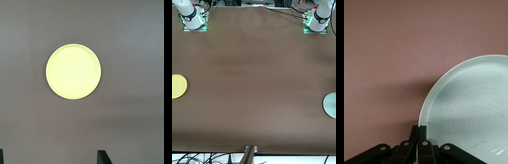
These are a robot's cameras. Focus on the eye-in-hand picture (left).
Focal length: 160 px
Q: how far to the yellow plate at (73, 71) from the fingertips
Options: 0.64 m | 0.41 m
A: 0.41 m
